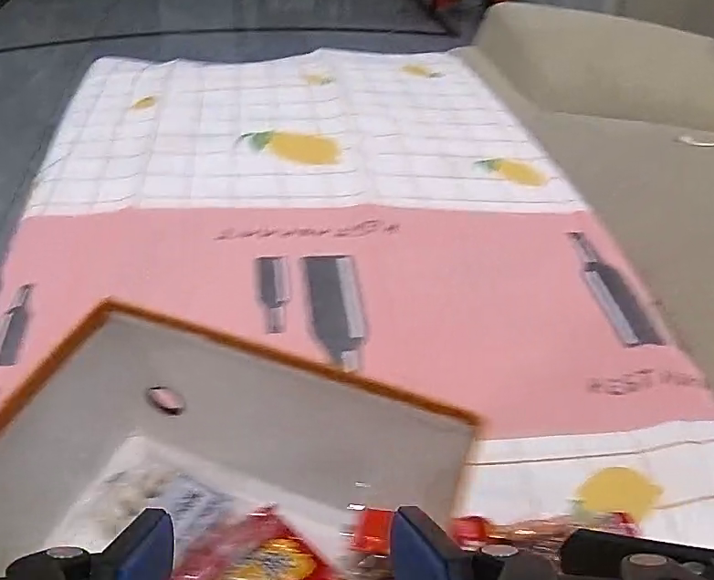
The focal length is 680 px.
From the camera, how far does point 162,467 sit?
405 mm

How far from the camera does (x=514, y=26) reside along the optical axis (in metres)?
1.10

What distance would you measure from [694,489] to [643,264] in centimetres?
28.7

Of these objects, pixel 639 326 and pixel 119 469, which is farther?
pixel 639 326

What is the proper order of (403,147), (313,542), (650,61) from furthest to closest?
(650,61), (403,147), (313,542)

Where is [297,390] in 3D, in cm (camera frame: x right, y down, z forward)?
(-3.0, 5.1, 34.6)

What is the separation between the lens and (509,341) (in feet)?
1.76

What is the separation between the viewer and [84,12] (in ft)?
8.84

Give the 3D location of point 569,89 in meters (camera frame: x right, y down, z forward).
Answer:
(0.337, -0.318, 1.010)

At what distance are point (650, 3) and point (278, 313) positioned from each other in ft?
8.42

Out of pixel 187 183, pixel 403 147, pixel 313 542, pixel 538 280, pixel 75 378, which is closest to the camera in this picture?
pixel 75 378

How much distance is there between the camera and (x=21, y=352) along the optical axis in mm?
475

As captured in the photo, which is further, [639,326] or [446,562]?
[639,326]

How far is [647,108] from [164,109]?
747 mm

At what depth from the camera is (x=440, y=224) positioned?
0.66 meters

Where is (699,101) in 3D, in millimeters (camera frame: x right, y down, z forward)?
(599, -337, 1051)

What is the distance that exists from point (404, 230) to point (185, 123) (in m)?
0.33

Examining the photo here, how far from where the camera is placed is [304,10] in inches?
109.73

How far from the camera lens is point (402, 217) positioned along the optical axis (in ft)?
2.17

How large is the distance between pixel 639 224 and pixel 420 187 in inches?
9.93

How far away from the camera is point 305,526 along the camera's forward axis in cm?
38.4

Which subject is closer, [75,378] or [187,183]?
[75,378]

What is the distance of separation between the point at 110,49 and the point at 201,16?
53.4 cm
